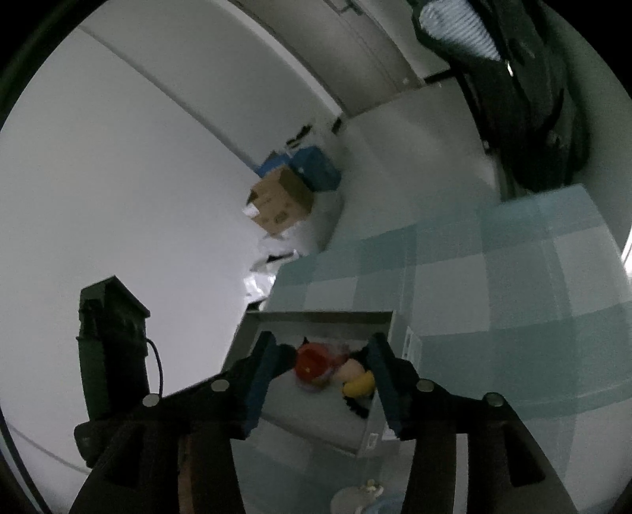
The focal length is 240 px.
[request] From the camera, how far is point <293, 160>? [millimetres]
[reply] 1176 mm
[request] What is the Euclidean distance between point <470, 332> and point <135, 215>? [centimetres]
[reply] 111.0 cm
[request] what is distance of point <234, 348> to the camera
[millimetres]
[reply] 247 mm
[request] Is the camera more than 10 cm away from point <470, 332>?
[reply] yes
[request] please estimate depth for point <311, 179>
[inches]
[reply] 47.5 in
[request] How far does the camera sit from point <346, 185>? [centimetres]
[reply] 132.5 cm
